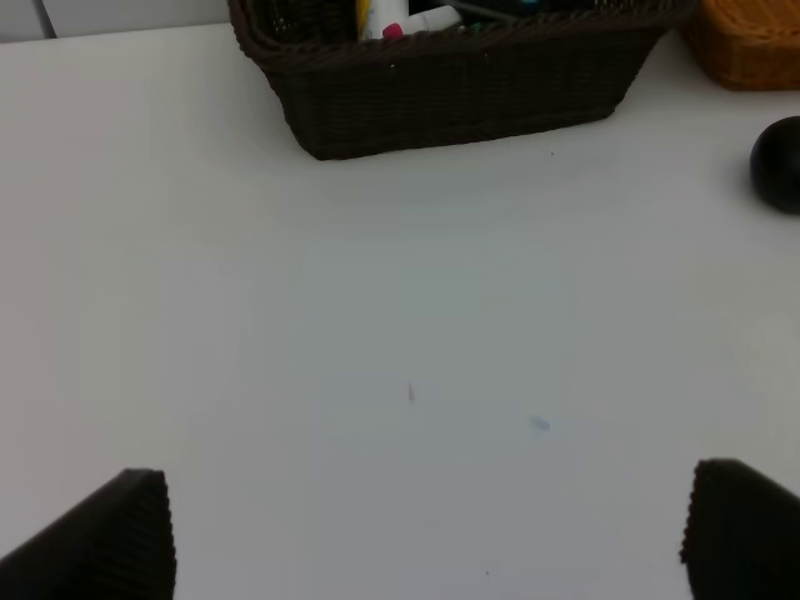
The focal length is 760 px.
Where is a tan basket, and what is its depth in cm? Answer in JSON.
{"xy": [750, 49], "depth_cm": 55.5}
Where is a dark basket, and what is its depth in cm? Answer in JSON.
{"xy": [463, 89], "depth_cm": 50.6}
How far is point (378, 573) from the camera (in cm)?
36.9
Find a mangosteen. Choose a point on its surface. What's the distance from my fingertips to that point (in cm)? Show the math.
Where the fingertips would meet: at (427, 489), depth ≈ 12.4 cm
Mangosteen: at (776, 164), depth ≈ 49.8 cm
Ahead = object depth − fingertip depth = 49.8 − 12.4 = 37.4 cm
Right of the fingertips ≈ 23.7 cm
Down from the fingertips ≈ -12.1 cm
Straight-line distance = √(ahead² + right² + down²) = √(37.4² + 23.7² + (-12.1)²) = 45.9 cm
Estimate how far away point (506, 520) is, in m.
0.39
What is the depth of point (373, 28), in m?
0.54
